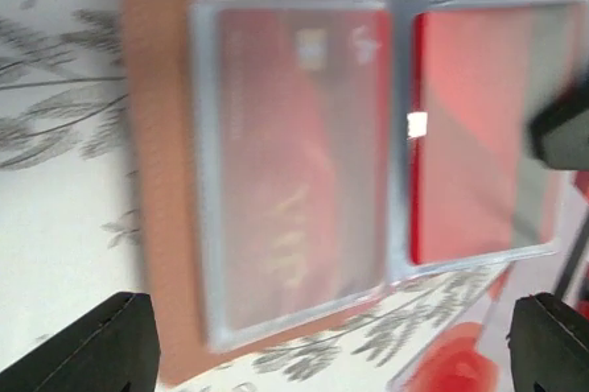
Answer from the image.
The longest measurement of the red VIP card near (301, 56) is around 8.5 cm.
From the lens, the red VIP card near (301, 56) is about 15.2 cm away.
